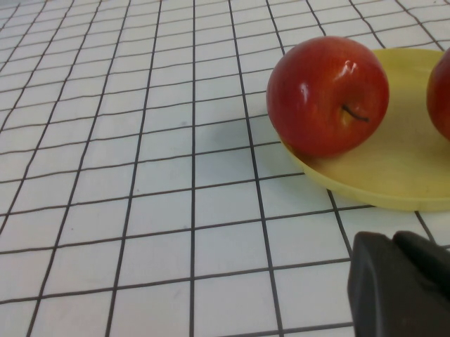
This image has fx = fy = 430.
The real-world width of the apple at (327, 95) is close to 7.9 cm.
